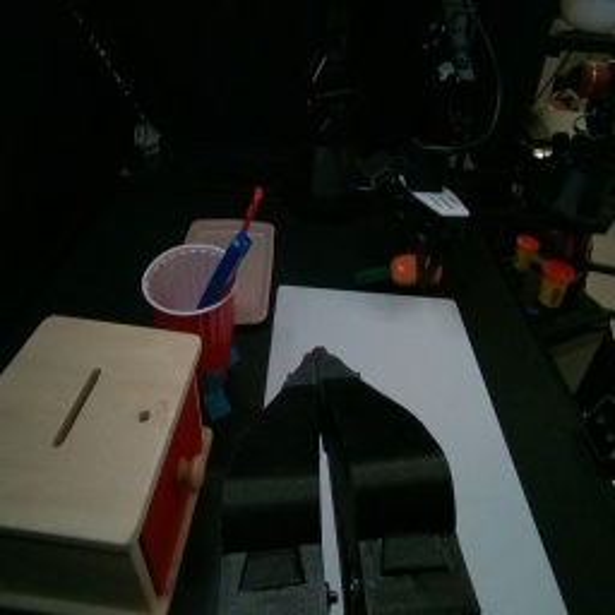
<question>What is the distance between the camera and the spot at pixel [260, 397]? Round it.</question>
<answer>About 45 centimetres</answer>
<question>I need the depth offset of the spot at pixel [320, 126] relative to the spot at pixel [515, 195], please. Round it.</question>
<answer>About -15 centimetres</answer>
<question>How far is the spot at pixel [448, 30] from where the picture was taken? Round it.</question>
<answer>About 51 centimetres</answer>
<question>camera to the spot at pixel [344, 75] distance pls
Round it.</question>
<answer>About 63 centimetres</answer>
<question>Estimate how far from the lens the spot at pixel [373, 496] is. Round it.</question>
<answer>About 7 centimetres</answer>
